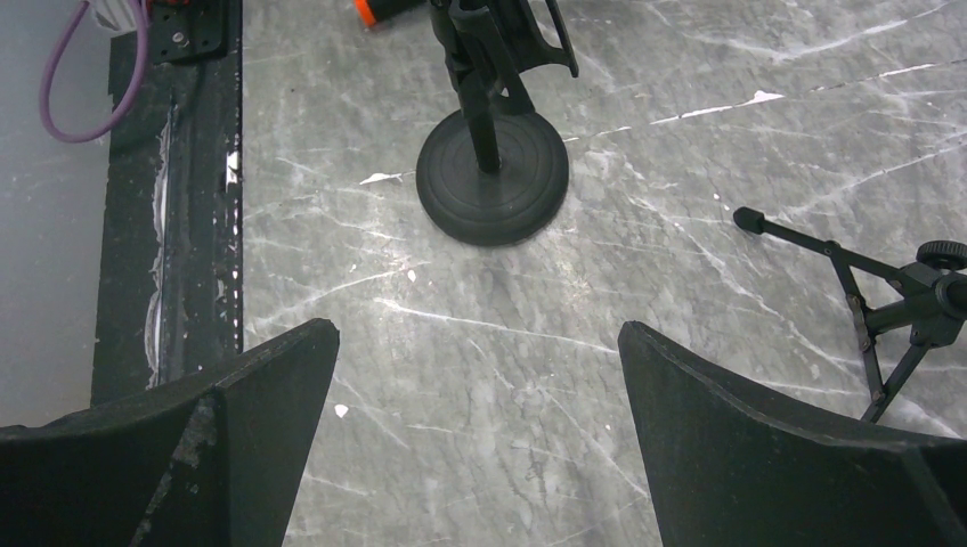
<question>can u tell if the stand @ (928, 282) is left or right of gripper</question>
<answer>Compared with the jaws, the stand @ (928, 282) is off to the right.</answer>
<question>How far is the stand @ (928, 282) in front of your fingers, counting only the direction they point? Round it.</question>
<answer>In the pointing direction, the distance still to close between the jaws and the stand @ (928, 282) is 7 cm.</answer>
